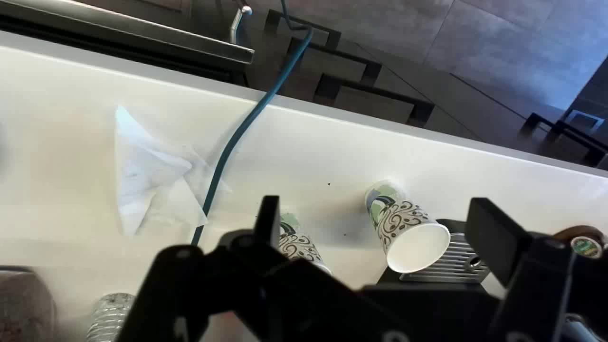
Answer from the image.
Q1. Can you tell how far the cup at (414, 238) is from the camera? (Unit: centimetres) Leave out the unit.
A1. 44.3

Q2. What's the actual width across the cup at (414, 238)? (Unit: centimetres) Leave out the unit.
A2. 7.3

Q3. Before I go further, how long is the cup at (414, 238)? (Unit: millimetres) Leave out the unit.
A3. 125

